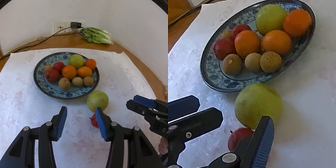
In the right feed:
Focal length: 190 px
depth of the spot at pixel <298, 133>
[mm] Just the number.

176

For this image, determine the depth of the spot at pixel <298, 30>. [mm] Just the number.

214

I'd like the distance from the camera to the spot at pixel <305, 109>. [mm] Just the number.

186

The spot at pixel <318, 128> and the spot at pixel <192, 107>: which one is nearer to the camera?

spot at pixel <318, 128>

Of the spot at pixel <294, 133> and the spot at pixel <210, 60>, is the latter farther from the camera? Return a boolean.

True

